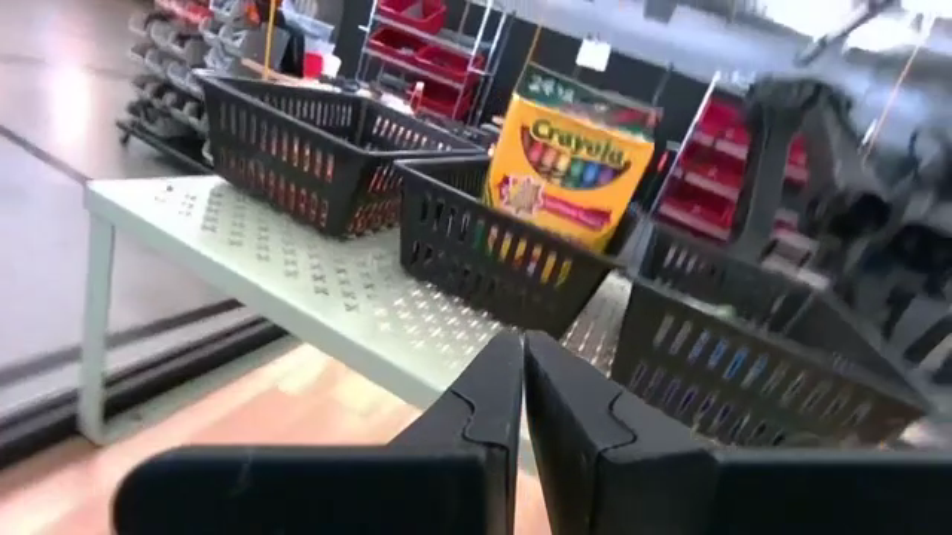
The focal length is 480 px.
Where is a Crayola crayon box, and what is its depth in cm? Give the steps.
Position in the image: (567, 170)
Endpoints: (497, 144), (629, 197)
Span in pixels = √((629 - 497)² + (197 - 144)²) = 142 px
Actual span ≈ 7.3 cm
Distance from the camera = focal length · actual span / span in pixels = 480 · 7.3 / 142 = 24.7 cm
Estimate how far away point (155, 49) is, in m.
2.704
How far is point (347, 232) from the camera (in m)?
0.253
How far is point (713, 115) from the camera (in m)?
4.008
